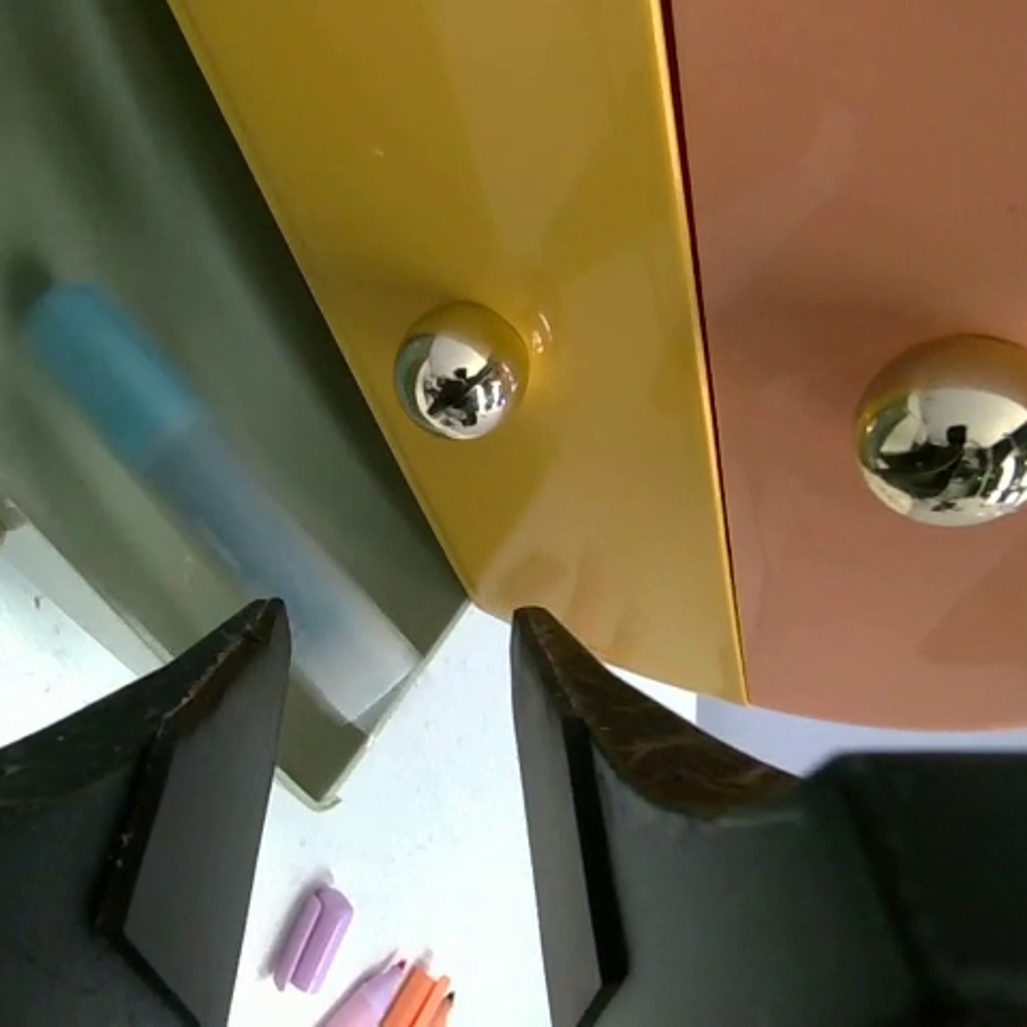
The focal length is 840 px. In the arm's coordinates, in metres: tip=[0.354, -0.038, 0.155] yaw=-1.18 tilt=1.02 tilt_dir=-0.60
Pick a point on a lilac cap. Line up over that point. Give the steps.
Lilac cap: pixel (317, 931)
Where the gripper would land: (2, 468)
Offset right in the picture ≈ 0.084 m
Offset up in the picture ≈ -0.236 m
Picture right, in the arm's axes = (cos(yaw), sin(yaw)) = (cos(-1.18), sin(-1.18)) = (0.381, -0.925)
Picture up, in the arm's axes = (-sin(yaw), cos(yaw)) = (0.925, 0.381)
Move = offset right × picture right + offset up × picture up = 0.084 × (0.381, -0.925) + (-0.236) × (0.925, 0.381) = (-0.186, -0.168) m
New position = tip + move = (0.354, -0.038) + (-0.186, -0.168) = (0.168, -0.206) m
Distance to move = √((-0.186)² + (-0.168)²) = 0.251 m
Already lined up (within 0.02 m)? 0.251 ≥ 0.02, so no
